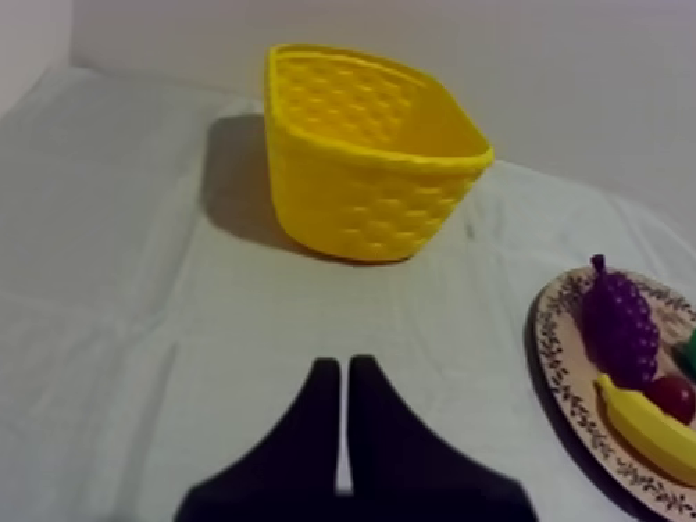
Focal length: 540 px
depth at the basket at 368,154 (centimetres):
38
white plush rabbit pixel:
white plush rabbit not found
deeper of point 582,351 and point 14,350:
point 582,351
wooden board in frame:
NO
